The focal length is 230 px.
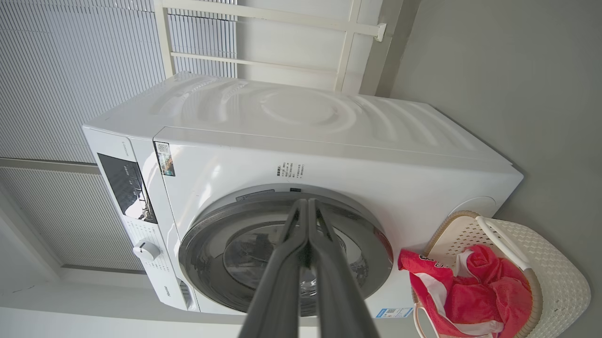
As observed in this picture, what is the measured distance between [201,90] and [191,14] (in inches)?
27.97

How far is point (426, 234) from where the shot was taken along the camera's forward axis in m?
0.503

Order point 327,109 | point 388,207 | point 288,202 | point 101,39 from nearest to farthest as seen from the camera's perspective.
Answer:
point 288,202
point 388,207
point 327,109
point 101,39

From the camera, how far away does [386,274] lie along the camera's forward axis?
52.5 centimetres

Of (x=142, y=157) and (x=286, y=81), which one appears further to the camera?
(x=286, y=81)

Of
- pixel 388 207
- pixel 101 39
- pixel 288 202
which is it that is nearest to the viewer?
pixel 288 202

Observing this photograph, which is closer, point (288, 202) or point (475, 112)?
point (288, 202)

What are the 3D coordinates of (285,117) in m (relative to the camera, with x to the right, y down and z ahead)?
(-0.031, -0.113, 0.519)

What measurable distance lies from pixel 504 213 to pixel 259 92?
0.646m

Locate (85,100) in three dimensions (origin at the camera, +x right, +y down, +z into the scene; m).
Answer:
(-1.157, -0.365, 1.210)

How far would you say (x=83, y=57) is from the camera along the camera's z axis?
1102mm

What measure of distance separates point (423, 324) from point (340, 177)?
0.389m

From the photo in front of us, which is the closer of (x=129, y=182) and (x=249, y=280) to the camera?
(x=129, y=182)

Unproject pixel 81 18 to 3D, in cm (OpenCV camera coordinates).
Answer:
(-101.3, -69.4, 101.5)

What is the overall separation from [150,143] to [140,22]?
40.16 inches

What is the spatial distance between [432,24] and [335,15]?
0.453 metres

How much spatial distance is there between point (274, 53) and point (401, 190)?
38.97 inches

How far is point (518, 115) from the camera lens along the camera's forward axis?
459 mm

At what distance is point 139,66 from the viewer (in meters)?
1.133

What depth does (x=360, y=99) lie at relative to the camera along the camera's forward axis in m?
0.706

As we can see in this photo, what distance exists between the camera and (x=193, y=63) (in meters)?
1.159

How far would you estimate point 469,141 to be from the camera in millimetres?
522

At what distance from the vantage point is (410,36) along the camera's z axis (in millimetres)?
945
